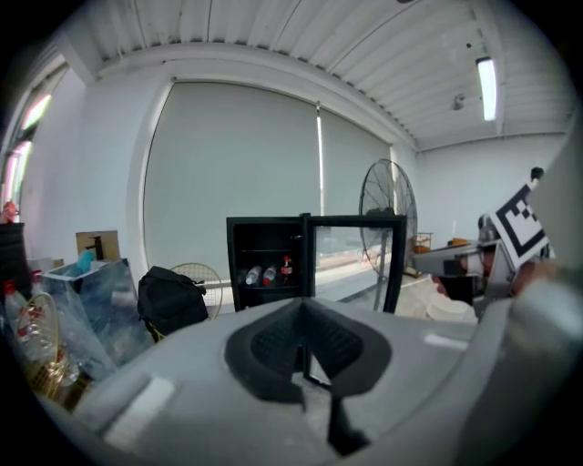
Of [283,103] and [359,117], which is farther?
[359,117]

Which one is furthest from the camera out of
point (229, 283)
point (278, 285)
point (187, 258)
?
point (229, 283)

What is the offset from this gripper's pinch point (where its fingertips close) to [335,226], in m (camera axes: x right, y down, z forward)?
(0.142, -0.067, 0.412)

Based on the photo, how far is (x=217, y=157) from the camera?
3.685 feet

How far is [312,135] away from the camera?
1496mm

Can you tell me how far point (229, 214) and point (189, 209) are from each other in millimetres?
379

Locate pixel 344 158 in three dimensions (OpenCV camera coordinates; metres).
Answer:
(0.649, -0.966, 1.701)

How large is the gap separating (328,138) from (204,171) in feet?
4.946

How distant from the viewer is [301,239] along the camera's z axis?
2.079 feet

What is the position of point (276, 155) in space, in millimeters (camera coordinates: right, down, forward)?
(-216, -789, 1346)

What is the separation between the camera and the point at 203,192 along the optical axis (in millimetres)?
1104

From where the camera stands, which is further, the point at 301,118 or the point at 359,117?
the point at 359,117

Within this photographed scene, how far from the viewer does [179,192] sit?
1015 millimetres

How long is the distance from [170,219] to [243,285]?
0.970 metres

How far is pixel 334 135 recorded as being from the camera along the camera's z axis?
1626mm

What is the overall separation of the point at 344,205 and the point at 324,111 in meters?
1.360

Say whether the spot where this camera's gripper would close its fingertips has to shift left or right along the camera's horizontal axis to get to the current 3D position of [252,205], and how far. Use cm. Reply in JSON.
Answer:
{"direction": "left", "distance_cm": 43.7}

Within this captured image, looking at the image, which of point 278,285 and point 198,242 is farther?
point 198,242

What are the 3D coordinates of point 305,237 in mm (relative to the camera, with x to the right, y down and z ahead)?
(39, 33, 614)

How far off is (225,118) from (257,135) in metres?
0.389

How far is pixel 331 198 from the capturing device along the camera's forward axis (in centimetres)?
164.1

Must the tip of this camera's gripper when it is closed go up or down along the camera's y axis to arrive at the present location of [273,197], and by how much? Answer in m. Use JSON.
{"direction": "up", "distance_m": 0.386}

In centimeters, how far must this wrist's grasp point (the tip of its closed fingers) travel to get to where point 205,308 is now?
103.0

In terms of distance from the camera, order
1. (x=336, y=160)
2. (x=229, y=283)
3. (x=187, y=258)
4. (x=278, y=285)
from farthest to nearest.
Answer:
(x=336, y=160)
(x=229, y=283)
(x=187, y=258)
(x=278, y=285)

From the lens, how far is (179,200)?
1.022 metres

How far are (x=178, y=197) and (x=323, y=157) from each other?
5.320ft

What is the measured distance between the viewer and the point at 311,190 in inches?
60.34
